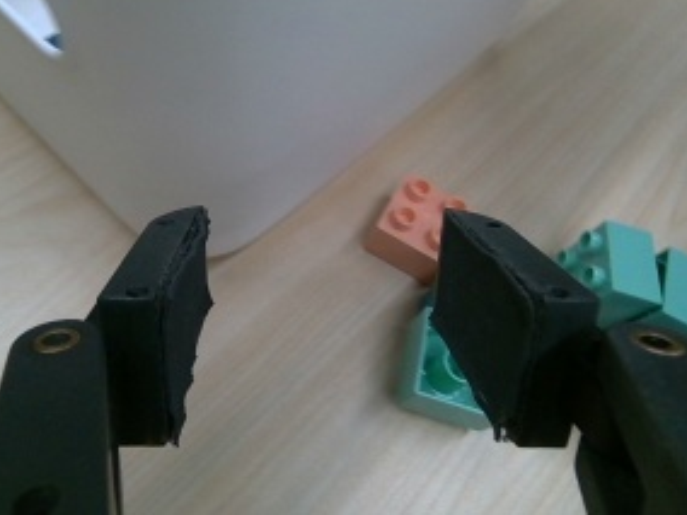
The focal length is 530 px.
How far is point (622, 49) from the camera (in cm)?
31.6
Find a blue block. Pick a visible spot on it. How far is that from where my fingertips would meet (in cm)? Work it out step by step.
Where the fingertips would meet: pixel (325, 259), depth ≈ 11.4 cm
Blue block: pixel (610, 259), depth ≈ 19.6 cm
Forward = object depth − fingertip depth = 19.6 − 11.4 = 8.2 cm
Right of the fingertips ≈ 11.4 cm
Down from the fingertips ≈ 0.6 cm
Total distance = √(forward² + right² + down²) = √(8.2² + 11.4² + 0.6²) = 14.1 cm
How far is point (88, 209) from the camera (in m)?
0.21
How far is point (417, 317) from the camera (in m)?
0.20
